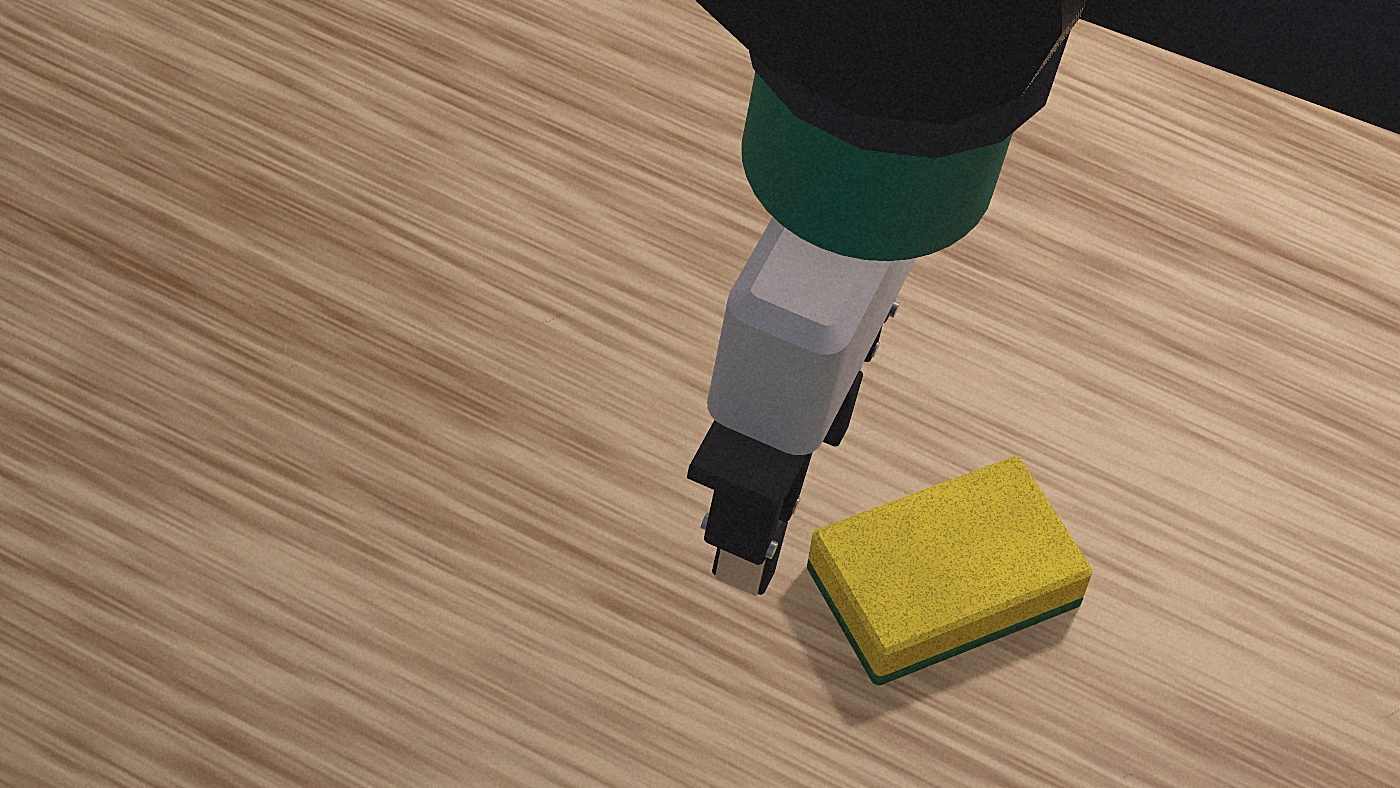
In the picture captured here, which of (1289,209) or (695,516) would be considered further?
(1289,209)

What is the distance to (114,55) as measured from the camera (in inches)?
43.15

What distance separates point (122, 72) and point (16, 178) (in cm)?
7.3

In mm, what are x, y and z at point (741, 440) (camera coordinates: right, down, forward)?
(10, 11, 581)

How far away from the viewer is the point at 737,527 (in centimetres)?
61.4

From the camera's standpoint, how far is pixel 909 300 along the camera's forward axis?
104.1 cm

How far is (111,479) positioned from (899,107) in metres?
0.56

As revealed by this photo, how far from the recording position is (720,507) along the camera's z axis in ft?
2.00

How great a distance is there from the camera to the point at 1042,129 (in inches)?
43.41

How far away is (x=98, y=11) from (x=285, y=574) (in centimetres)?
31.2

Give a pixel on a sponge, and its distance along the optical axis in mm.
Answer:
(947,569), 933 mm

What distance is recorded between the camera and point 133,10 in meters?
1.11

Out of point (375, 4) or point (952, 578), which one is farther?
point (375, 4)

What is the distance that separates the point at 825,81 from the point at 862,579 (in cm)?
46.6

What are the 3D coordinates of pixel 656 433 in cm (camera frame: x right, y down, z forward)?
(-1.7, 1.6, 99.4)

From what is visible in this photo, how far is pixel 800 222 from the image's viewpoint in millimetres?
547

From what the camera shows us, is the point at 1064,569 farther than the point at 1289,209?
No

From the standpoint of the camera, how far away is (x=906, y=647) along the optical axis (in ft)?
3.00
